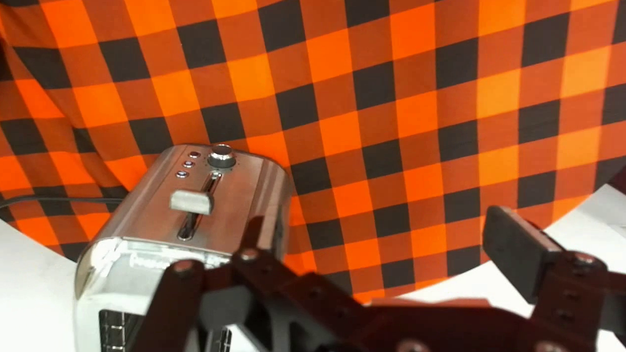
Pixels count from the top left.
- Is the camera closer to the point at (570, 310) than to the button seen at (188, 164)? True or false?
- True
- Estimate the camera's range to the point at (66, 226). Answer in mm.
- I'd estimate 441 millimeters.
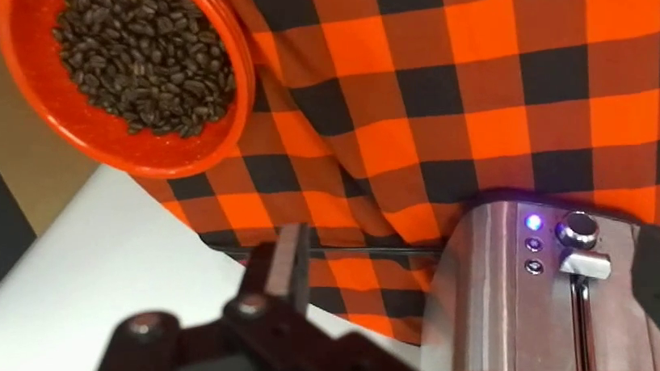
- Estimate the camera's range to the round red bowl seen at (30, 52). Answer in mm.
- I'd estimate 401 millimeters.
